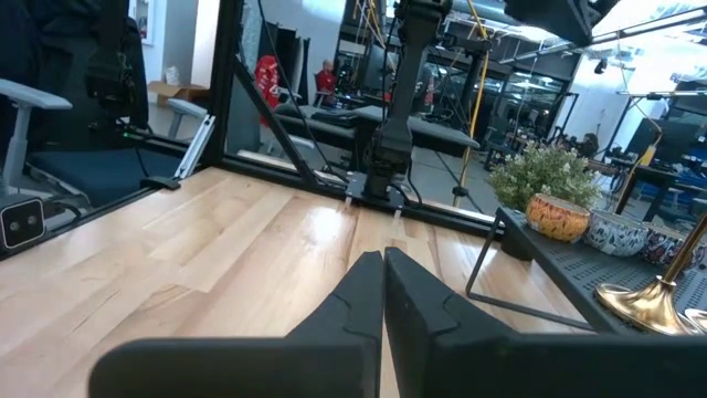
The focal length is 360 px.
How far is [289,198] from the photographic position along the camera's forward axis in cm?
70.9

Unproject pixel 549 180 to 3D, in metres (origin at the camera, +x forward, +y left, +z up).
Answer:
(0.617, -0.346, 0.035)

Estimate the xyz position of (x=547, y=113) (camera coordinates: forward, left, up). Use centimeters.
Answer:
(477.2, -264.7, 117.8)

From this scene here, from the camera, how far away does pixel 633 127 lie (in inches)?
173.83

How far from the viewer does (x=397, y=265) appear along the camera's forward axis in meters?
0.090

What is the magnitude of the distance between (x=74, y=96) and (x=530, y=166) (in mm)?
1594

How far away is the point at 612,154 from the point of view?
14.886ft

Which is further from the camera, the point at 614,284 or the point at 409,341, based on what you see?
the point at 614,284

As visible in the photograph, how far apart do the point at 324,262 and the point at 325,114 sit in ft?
3.207

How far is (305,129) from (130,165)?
764 millimetres

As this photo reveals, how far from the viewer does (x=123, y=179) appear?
1.306 metres

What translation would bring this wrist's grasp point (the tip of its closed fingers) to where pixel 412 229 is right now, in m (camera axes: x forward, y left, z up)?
(0.598, -0.112, -0.037)

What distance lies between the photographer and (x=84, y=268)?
0.372 m

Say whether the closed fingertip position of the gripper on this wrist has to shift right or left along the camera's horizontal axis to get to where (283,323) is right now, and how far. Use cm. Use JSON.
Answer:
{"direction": "left", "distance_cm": 7.9}

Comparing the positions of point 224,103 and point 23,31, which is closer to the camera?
point 224,103

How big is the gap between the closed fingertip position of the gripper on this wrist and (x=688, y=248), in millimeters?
258

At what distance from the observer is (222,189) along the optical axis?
668 millimetres

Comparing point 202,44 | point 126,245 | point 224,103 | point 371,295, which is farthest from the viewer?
point 202,44

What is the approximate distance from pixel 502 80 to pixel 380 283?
212.90 inches

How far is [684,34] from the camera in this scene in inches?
165.38

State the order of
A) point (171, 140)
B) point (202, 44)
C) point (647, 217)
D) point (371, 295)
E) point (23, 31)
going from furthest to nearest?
point (202, 44)
point (647, 217)
point (23, 31)
point (171, 140)
point (371, 295)

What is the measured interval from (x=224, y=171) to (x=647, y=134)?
5.219 meters

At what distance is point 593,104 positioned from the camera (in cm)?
463.8

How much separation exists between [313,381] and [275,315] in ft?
1.191

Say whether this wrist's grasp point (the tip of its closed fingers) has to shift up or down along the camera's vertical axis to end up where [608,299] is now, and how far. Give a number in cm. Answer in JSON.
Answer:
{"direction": "down", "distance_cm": 5.4}

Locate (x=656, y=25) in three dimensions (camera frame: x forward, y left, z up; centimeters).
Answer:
(417.2, -360.4, 205.7)
